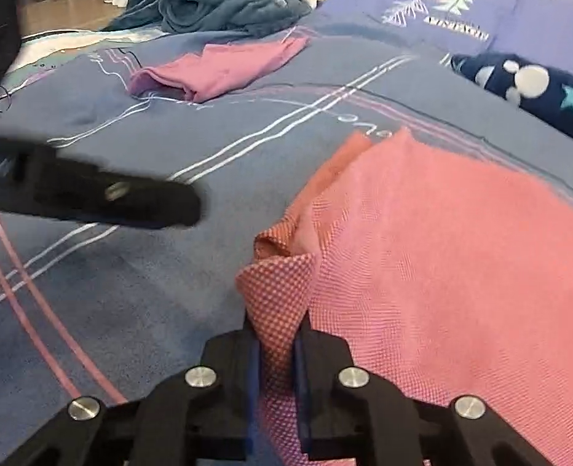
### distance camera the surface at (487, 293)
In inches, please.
7.4in

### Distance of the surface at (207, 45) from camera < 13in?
no

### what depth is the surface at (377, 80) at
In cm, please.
40.8cm

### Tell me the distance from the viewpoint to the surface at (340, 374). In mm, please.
80mm

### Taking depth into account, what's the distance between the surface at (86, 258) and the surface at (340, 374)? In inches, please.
6.6in

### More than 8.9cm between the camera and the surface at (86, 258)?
yes

